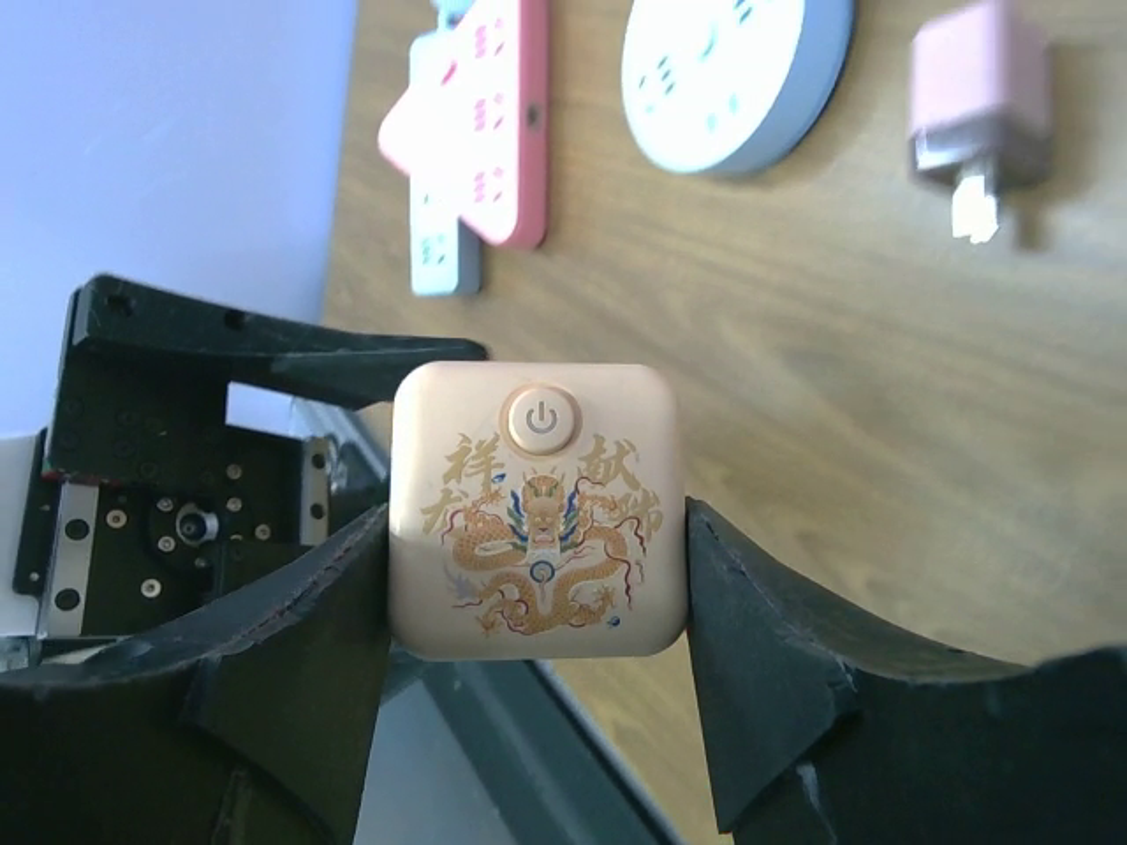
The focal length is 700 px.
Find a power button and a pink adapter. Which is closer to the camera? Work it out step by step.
Power button: pixel (541, 412), depth ≈ 12.8 cm
Pink adapter: pixel (467, 127), depth ≈ 41.2 cm
Compare the depths: 12.8 < 41.2
Answer: power button
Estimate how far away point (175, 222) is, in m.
0.70
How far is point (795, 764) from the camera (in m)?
0.08
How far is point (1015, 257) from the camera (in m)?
0.22
